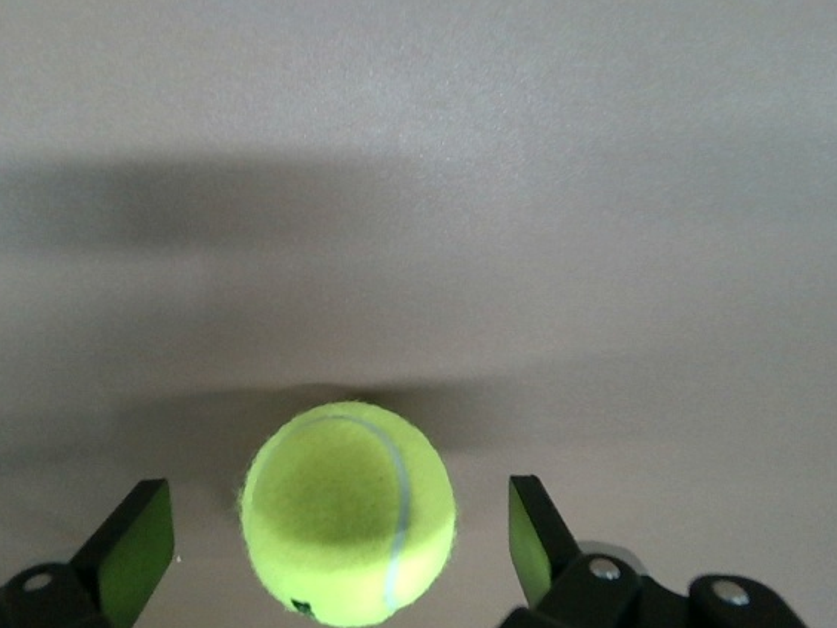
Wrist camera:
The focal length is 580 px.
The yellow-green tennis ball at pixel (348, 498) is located 0.4cm from the end effector's fingertips.
